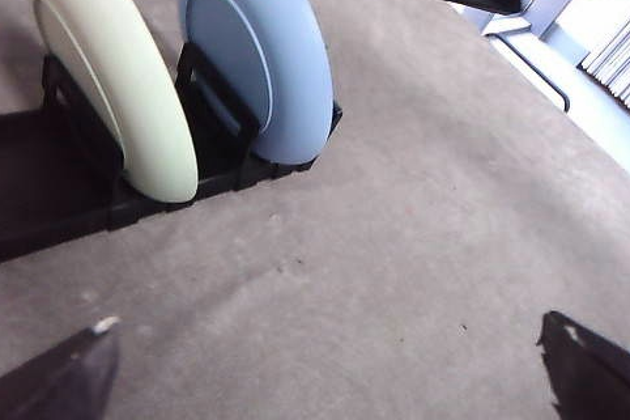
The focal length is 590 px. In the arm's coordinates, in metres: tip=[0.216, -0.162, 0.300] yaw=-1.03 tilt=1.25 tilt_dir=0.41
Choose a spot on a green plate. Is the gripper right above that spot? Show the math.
Green plate: at (114, 59)
Where the gripper would land: below the image
Error right in the image ≈ -0.091 m
Error up in the image ≈ 0.218 m
Image right, in the arm's axes = (cos(yaw), sin(yaw)) = (cos(-1.03), sin(-1.03)) = (0.515, -0.857)
Image up, in the arm's axes = (-sin(yaw), cos(yaw)) = (0.857, 0.515)
Move = error right · image right + error up · image up = -0.091 · (0.515, -0.857) + 0.218 · (0.857, 0.515) = (0.140, 0.190) m
Target = tip + move = (0.216, -0.162) + (0.140, 0.190) = (0.356, 0.028) m
Distance to move = √(0.140² + 0.190²) = 0.236 m
Lined up (within 0.02 m)? 0.236 ≥ 0.02, so no
